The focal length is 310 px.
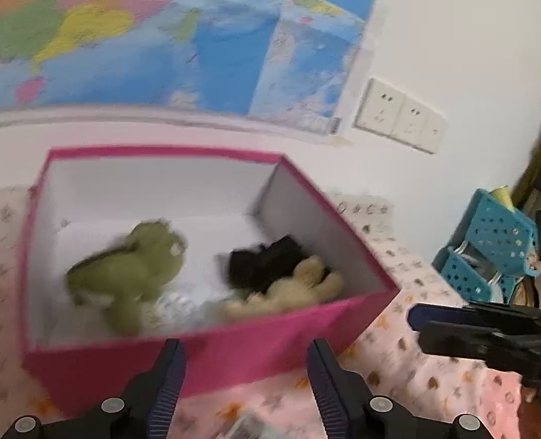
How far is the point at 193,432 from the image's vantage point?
0.623 feet

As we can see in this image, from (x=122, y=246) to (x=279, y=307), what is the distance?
15.2 centimetres

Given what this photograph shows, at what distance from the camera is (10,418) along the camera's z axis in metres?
0.133

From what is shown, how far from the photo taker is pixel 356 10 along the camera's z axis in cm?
34.7

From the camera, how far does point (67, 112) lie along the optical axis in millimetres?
280

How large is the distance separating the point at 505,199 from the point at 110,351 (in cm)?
95.4

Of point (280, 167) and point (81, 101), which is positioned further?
point (280, 167)

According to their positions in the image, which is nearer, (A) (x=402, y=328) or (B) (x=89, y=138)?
(B) (x=89, y=138)

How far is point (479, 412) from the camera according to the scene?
272 mm

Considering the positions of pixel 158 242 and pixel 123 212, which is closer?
pixel 158 242

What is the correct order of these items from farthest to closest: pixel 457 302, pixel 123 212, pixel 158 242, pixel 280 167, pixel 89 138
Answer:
pixel 457 302
pixel 280 167
pixel 123 212
pixel 89 138
pixel 158 242

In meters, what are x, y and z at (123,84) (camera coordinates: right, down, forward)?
(-0.159, -0.157, 0.295)

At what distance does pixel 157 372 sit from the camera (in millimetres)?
80

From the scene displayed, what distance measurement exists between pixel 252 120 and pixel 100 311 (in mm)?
294

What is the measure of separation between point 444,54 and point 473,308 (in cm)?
47.6

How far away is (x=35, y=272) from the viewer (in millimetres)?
175

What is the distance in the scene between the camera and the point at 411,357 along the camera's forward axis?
0.325 m

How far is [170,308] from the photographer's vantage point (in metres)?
0.265

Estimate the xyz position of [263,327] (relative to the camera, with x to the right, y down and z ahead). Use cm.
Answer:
(-0.4, 6.6, 18.1)

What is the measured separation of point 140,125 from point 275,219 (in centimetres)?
21.6

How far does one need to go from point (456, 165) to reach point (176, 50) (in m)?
0.649

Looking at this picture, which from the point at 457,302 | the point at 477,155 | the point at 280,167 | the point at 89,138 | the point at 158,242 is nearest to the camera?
the point at 158,242

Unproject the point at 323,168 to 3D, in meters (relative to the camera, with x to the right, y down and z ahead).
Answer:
(0.086, -0.083, 0.493)
